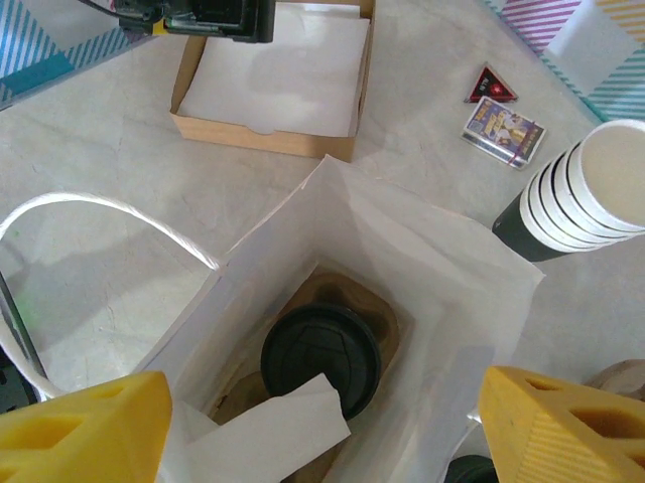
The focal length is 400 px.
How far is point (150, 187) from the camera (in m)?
0.469
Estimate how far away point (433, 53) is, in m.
0.536
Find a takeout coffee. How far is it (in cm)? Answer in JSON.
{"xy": [321, 358], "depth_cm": 27.9}
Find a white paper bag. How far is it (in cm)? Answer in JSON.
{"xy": [443, 291], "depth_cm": 25.4}
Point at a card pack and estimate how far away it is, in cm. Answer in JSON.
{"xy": [504, 129], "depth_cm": 48.2}
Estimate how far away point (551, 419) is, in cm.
6.6
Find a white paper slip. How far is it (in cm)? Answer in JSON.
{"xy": [272, 428], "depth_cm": 23.9}
